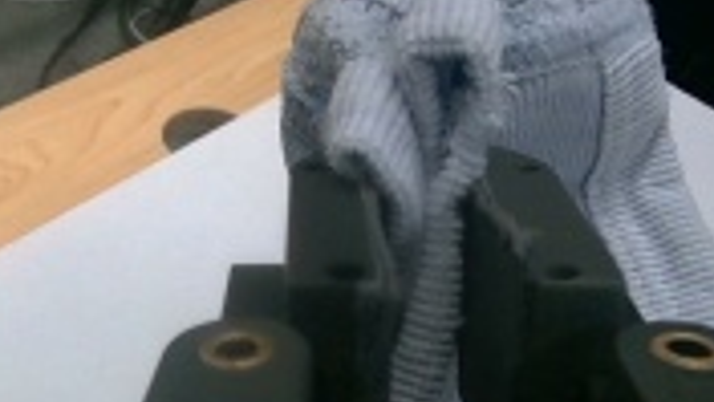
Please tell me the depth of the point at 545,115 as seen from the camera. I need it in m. 0.129
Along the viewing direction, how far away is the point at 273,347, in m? 0.079
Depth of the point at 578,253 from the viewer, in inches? 3.5
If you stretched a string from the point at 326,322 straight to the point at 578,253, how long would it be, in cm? 2.7
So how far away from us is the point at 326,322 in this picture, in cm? 8.4
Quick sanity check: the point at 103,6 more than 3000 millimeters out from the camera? no
